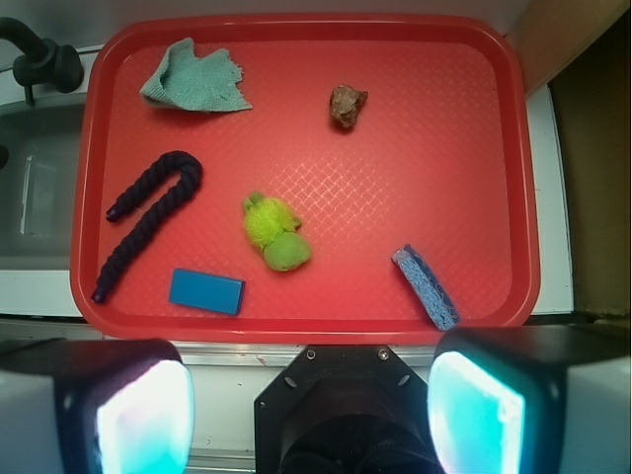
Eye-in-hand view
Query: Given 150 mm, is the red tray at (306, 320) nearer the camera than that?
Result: no
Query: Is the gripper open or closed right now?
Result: It's open.
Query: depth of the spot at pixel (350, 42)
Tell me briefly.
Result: Approximately 320 mm.
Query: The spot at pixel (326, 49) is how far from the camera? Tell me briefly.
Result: 319 mm, roughly.
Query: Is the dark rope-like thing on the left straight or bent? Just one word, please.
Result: Bent
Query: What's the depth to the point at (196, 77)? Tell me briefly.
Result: The point at (196, 77) sits about 311 mm away.
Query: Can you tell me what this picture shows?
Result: A red tray beside a sink holds a few small objects, including a green cloth, a dark twisted rope-like item, a fuzzy green toy and a blue block, with a gripper's two fingers at the bottom edge.
